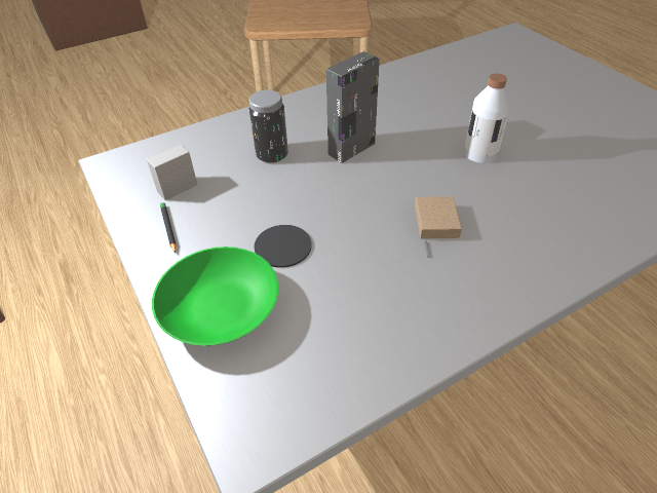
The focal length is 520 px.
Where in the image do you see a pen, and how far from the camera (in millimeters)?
(167, 226), 871 millimeters

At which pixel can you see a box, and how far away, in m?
[437,217], 0.855 m

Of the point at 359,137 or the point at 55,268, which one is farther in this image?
the point at 55,268

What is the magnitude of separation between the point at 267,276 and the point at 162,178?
287 mm

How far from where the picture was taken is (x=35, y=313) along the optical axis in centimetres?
152.7

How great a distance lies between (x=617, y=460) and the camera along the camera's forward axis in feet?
3.936

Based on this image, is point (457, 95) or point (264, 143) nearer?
point (264, 143)

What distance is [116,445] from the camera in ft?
4.096

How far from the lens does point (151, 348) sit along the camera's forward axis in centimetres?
143.5

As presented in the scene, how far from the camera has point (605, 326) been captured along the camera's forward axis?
1.457 metres

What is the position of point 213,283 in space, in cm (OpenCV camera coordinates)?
(-17.5, 5.7, 78.9)

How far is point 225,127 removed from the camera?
42.87 inches

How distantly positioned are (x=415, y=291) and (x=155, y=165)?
0.479 metres

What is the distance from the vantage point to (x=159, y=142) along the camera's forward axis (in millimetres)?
1058

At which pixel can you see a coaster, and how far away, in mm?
(283, 245), 842 mm

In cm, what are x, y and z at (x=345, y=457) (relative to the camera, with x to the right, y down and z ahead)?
(4.0, 49.3, 121.7)

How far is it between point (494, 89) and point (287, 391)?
24.21 inches

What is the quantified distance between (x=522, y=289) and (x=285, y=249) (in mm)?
367

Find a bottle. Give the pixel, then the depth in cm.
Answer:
(488, 121), 92.5 cm

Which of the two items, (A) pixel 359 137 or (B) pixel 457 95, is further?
(B) pixel 457 95

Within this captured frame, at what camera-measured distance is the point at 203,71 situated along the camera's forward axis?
8.287 feet
